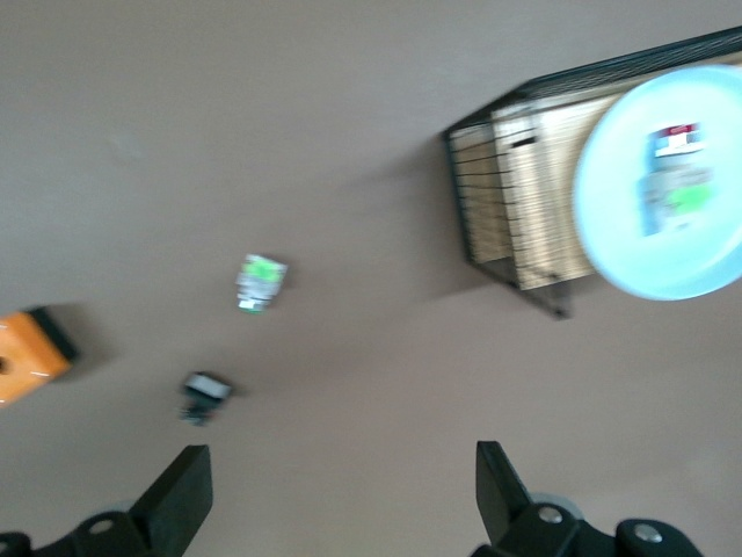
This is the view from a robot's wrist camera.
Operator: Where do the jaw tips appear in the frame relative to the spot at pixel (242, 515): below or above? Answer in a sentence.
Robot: The jaw tips appear above the spot at pixel (242, 515) in the frame.
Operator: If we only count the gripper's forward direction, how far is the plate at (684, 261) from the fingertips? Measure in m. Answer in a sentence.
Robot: Ignoring sideways offset, the plate at (684, 261) is ahead of the fingertips along the approach axis by 0.229 meters.
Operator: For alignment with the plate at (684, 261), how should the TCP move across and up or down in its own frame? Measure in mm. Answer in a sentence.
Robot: The gripper should go 279 millimeters to the right and 61 millimeters up.
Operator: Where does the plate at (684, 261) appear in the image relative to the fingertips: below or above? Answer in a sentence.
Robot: In the image, the plate at (684, 261) is above the fingertips.
